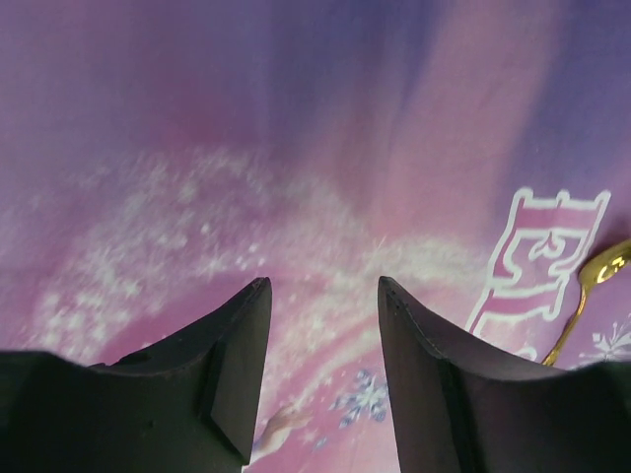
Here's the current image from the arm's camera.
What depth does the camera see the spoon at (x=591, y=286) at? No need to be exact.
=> 10in.
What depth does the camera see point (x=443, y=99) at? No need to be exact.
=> 7in.
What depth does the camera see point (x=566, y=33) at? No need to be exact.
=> 7in.
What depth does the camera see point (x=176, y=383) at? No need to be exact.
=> 2in.
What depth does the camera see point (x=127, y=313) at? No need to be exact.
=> 7in.
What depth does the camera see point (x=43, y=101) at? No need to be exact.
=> 5in.
